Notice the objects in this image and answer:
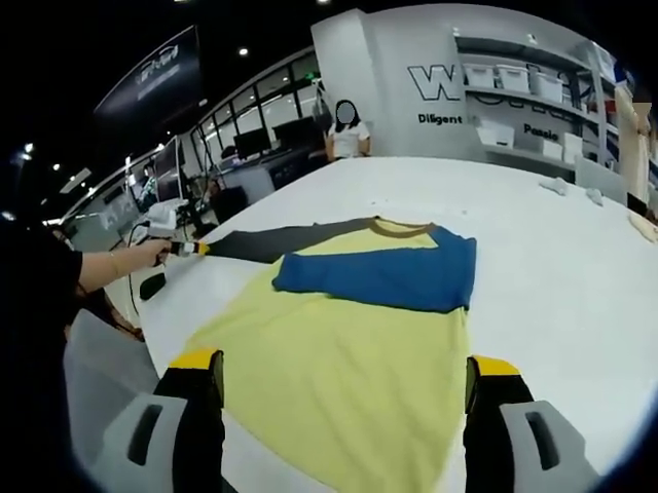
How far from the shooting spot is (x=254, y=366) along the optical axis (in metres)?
0.22

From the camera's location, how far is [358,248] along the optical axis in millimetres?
381

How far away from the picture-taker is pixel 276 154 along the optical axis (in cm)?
224.9

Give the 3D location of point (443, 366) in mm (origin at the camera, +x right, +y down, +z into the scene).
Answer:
(104, 110, 183)

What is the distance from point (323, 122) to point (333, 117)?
0.16 metres

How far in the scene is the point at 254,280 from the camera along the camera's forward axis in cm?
36.3

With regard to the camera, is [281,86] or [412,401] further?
[281,86]

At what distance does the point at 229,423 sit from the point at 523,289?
0.41 m

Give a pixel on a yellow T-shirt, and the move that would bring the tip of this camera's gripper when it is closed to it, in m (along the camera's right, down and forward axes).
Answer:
(350, 349), offset (-0.001, 0.047, 0.099)

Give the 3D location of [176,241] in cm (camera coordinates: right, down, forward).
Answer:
(-37.2, -3.6, 38.7)

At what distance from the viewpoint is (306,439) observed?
14.8cm

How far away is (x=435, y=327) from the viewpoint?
0.23 metres

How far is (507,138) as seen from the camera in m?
1.38

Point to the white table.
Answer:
(555, 267)

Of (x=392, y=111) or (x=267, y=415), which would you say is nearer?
(x=267, y=415)

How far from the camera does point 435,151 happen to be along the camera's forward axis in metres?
2.17

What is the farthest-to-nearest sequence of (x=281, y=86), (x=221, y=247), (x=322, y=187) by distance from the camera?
1. (x=281, y=86)
2. (x=322, y=187)
3. (x=221, y=247)

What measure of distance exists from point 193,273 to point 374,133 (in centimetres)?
246.4

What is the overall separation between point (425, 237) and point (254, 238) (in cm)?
38.3
